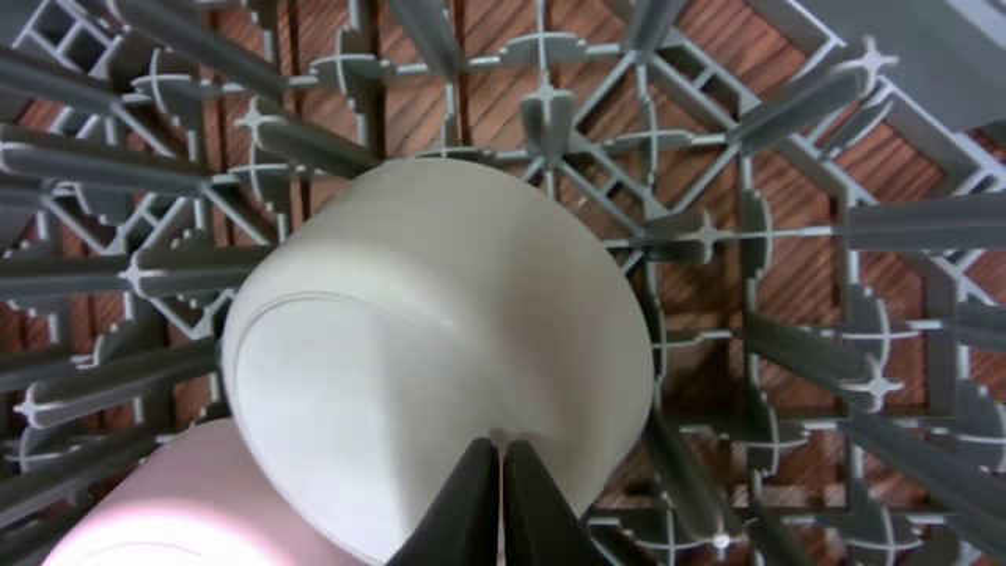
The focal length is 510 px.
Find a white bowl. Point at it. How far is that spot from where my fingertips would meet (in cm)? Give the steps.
Where the fingertips would meet: pixel (497, 467), depth ≈ 9.5 cm
White bowl: pixel (434, 329), depth ≈ 10.0 cm
Forward = object depth − fingertip depth = 10.0 − 9.5 = 0.5 cm
Right of the fingertips ≈ -1.2 cm
Down from the fingertips ≈ -2.5 cm
Total distance = √(forward² + right² + down²) = √(0.5² + (-1.2)² + (-2.5)²) = 2.8 cm
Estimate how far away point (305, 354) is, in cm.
11.4
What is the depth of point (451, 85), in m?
0.197
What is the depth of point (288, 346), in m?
0.115
